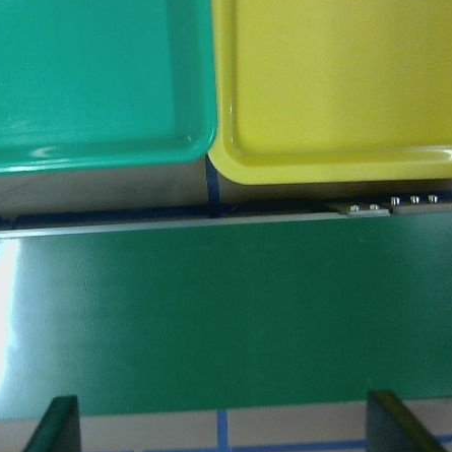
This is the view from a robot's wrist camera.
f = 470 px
The end effector points straight at the green tray at (x=25, y=80) after shifting 144 millimetres to the left and 158 millimetres up.
Along the tool axis, the green tray at (x=25, y=80) sits beyond the tool tip by 250 millimetres.
